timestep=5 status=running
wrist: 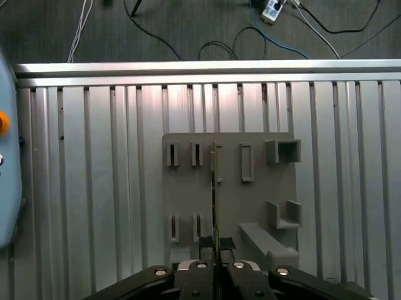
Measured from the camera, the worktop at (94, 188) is 37.5 cm away.
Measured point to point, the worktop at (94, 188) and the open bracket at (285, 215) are 29.5 cm apart.
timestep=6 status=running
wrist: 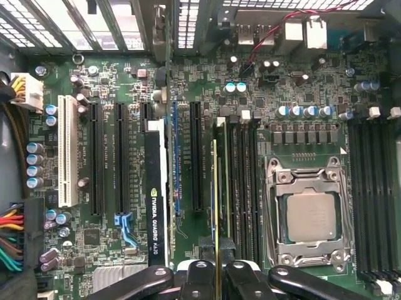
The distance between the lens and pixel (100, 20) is 16.4 cm.
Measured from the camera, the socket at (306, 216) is 21.1 cm away.
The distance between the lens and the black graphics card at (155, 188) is 13.9 cm.
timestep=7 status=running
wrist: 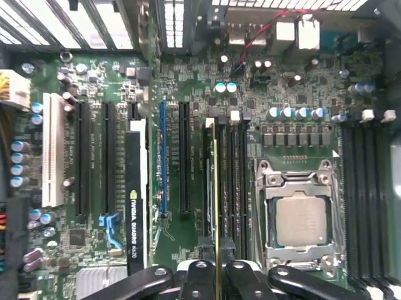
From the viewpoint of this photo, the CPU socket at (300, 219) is 20.7 cm away.
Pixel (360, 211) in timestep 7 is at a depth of 21.6 cm.
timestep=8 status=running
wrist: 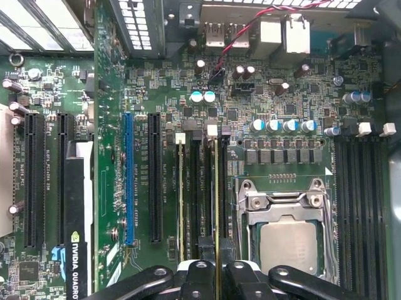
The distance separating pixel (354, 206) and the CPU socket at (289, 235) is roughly 6.0 cm.
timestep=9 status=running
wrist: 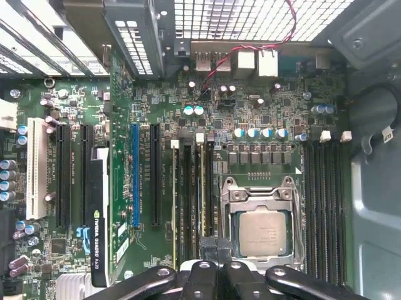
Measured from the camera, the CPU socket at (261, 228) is 22.5 cm away.
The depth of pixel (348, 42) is 18.3 cm.
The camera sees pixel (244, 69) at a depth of 21.3 cm.
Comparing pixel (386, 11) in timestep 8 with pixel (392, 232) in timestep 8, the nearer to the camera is pixel (386, 11) in timestep 8.
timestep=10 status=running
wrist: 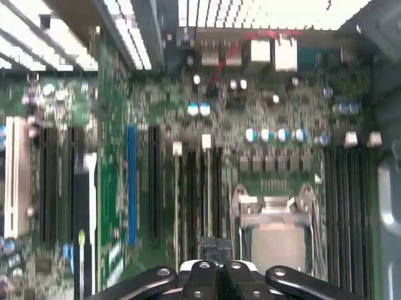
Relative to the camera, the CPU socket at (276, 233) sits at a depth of 19.7 cm.
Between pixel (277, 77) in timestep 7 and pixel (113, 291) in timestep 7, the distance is 20.2 cm.
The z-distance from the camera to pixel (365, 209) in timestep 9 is 22.7 cm.
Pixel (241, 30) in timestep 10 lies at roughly 18.0 cm from the camera.
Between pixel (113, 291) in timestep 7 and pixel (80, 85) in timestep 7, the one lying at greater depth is pixel (80, 85) in timestep 7.
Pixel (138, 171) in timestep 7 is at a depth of 13.6 cm.
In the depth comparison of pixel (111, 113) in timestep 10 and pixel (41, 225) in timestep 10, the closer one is pixel (111, 113) in timestep 10.
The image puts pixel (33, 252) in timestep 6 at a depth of 18.1 cm.
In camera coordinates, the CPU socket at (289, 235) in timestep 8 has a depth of 18.2 cm.
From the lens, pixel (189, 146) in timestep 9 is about 21.7 cm away.
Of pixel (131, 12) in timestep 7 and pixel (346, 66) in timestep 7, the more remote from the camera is pixel (346, 66) in timestep 7.
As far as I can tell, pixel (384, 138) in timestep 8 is 19.6 cm from the camera.
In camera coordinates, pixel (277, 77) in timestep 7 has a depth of 21.9 cm.
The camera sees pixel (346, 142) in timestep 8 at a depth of 19.3 cm.
